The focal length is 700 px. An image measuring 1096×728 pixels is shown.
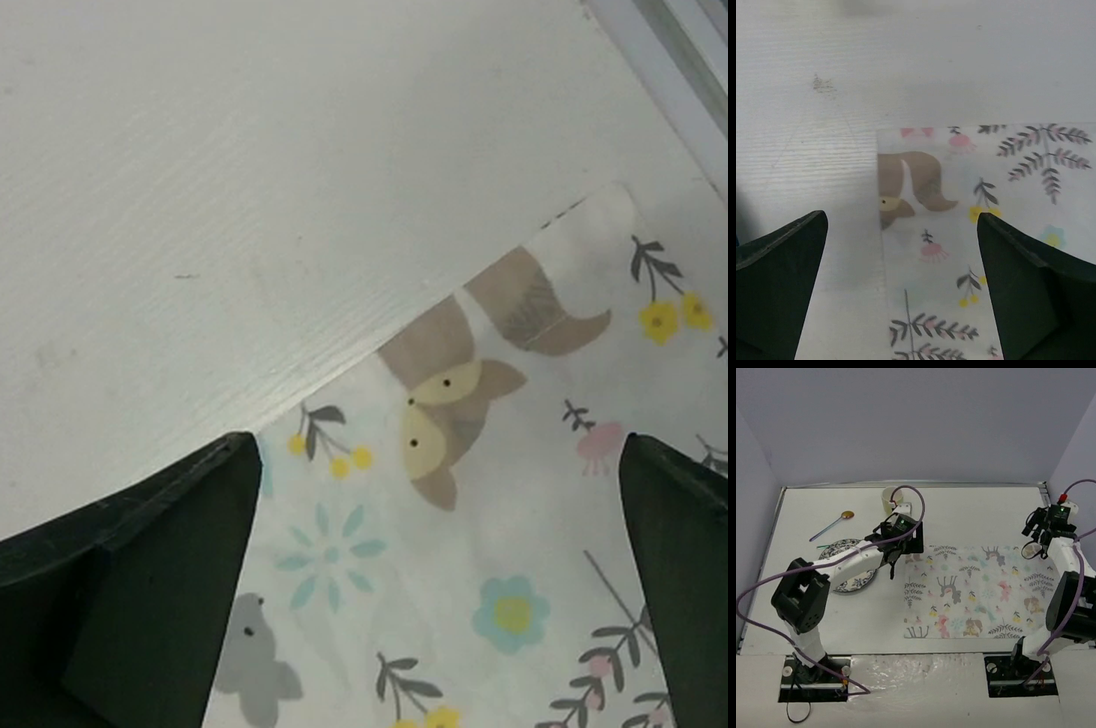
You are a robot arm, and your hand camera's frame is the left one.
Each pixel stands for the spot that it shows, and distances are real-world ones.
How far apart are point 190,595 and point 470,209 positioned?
0.169 meters

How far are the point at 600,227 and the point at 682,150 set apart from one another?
0.126ft

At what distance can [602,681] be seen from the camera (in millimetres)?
234

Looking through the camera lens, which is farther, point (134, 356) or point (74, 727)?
point (134, 356)

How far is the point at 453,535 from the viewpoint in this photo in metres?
0.244

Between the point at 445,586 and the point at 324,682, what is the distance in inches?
2.27

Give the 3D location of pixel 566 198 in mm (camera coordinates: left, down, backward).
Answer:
(-70, -58, -234)

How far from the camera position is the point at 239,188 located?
260mm

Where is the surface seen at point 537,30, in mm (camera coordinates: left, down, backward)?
(-61, -117, -235)

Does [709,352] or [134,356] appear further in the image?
[134,356]

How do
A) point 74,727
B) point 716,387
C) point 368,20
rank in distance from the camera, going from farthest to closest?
point 368,20
point 716,387
point 74,727

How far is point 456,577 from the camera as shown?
0.799 ft

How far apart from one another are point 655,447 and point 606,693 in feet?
0.489

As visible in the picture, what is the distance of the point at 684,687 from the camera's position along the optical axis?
0.105m

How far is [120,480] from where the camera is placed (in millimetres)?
273

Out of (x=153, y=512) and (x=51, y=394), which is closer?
(x=153, y=512)

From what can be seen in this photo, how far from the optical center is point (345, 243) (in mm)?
251

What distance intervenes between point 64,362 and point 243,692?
0.141 meters

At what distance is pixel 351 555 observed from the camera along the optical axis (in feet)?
0.828

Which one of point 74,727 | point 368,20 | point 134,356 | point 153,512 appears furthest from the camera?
point 134,356

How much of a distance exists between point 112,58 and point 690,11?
0.214 metres

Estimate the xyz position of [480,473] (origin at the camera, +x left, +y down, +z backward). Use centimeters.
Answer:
(-4.1, 3.9, -24.2)

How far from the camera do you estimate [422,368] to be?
246 mm
